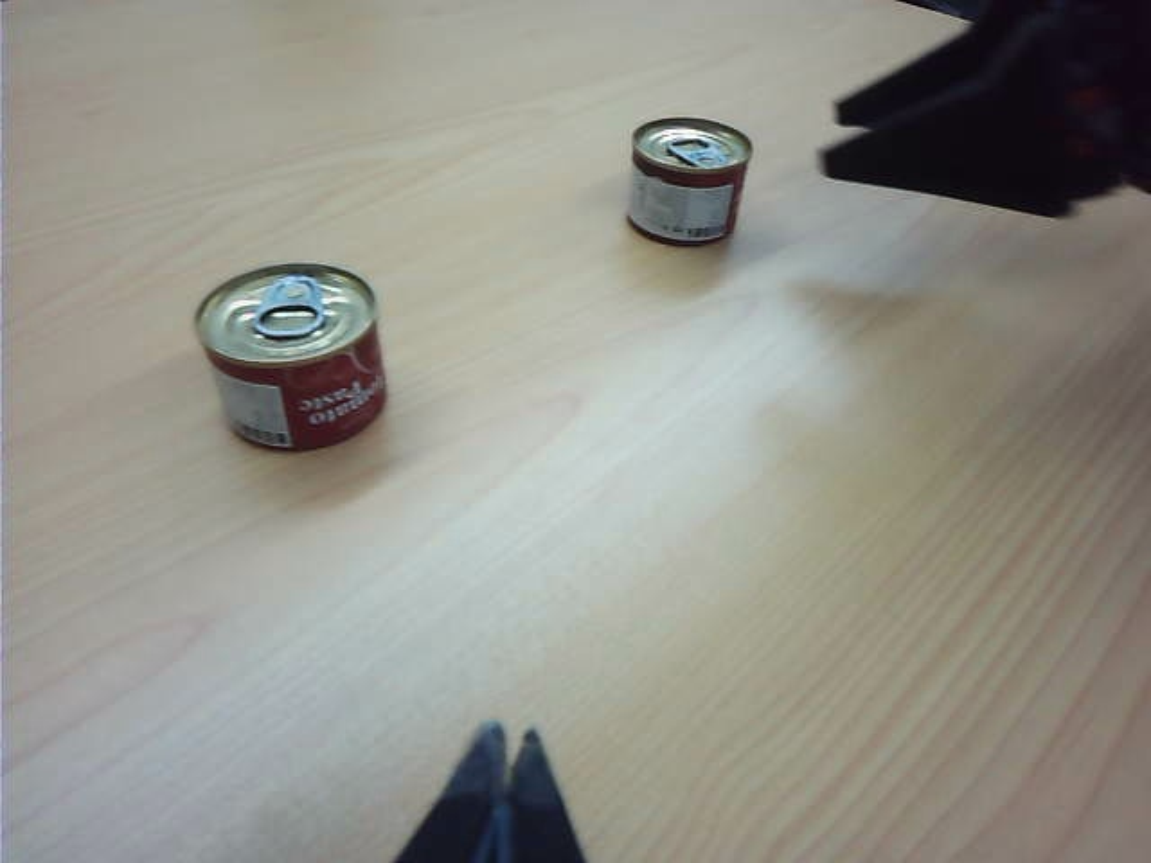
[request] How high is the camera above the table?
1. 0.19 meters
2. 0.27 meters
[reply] 1. 0.19 meters
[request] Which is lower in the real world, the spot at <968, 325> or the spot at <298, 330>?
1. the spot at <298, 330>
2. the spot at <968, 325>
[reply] 2. the spot at <968, 325>
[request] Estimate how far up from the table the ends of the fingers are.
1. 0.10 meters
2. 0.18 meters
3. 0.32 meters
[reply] 1. 0.10 meters
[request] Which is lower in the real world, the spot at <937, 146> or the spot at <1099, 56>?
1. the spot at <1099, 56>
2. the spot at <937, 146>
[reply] 2. the spot at <937, 146>
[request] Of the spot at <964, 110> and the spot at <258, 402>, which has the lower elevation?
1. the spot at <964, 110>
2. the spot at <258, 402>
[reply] 2. the spot at <258, 402>
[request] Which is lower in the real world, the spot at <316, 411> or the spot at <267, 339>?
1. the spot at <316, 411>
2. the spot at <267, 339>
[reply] 1. the spot at <316, 411>
